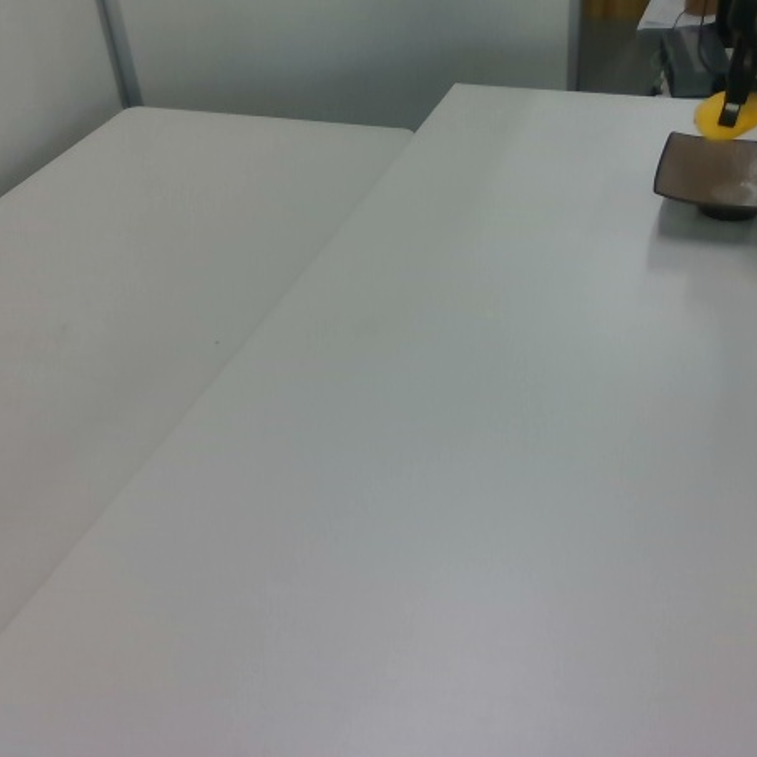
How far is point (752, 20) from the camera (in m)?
1.261
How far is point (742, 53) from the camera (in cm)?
128.5
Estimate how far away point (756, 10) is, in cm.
125.2
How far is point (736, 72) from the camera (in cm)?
127.6
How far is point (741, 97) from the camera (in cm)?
130.5
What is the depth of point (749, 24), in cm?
126.5
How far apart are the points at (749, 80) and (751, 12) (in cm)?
8.2
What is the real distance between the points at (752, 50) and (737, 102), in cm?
6.5
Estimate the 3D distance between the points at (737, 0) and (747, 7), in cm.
1.8
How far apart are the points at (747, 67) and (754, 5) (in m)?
0.073
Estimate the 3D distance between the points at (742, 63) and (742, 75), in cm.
1.5
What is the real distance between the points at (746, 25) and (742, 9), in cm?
2.1
